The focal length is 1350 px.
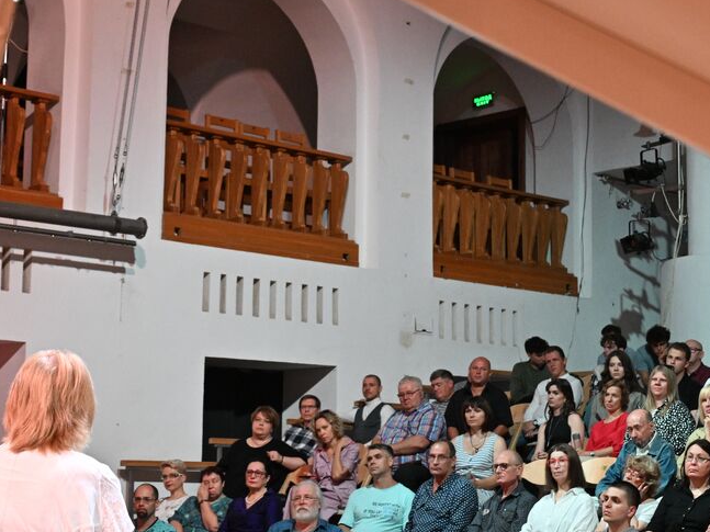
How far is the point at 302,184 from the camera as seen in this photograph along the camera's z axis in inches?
429

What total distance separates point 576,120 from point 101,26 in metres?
5.39

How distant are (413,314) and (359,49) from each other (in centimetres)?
229

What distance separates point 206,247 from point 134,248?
646 millimetres

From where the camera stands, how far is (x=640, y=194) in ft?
44.8

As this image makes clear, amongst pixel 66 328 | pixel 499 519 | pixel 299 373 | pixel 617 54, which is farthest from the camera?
pixel 299 373

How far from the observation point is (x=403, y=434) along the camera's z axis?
9221 mm

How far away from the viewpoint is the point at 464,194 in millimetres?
12167

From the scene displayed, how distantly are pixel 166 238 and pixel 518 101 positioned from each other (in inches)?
206

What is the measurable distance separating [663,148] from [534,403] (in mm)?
4705

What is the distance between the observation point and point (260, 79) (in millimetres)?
13513

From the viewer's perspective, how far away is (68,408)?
2951mm

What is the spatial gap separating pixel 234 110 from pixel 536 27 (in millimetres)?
12000

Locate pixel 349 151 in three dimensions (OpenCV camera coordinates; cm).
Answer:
(-4, -96, 1147)

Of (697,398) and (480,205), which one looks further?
(480,205)

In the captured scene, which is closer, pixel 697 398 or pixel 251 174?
pixel 697 398

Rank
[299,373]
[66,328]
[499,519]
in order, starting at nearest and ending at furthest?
1. [499,519]
2. [66,328]
3. [299,373]

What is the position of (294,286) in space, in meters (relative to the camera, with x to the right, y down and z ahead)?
(-0.47, 0.16, 10.66)

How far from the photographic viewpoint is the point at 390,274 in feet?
37.0

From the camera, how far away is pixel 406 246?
11428mm

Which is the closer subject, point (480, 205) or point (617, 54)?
point (617, 54)

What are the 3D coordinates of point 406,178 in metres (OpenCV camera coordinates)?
(0.44, -0.75, 11.56)

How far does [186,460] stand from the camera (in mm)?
9830
